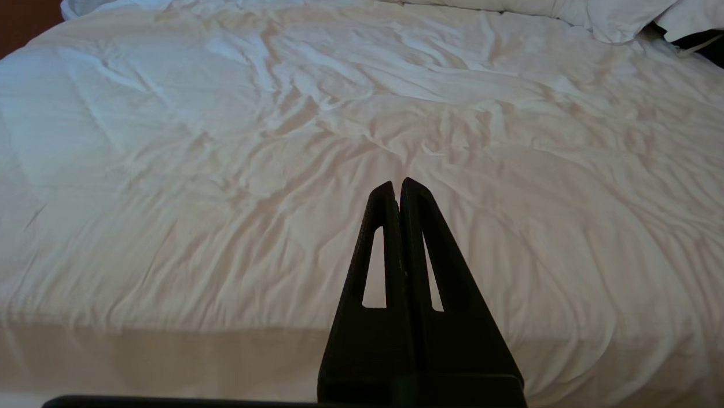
1. Check which of the surface at (x=561, y=297) and the surface at (x=67, y=146) is farther from the camera.
surface at (x=67, y=146)
2. Which object has the greater depth, the surface at (x=631, y=294) or the surface at (x=481, y=156)?
surface at (x=481, y=156)
3. I'm trying to figure out how much farther back the surface at (x=618, y=83) is than the surface at (x=684, y=295). Any idea? Report lengths in inches. Just the number.
15.2
4. Give me the depth of the surface at (x=365, y=18). Report lengths in inches. Just the number.
40.5
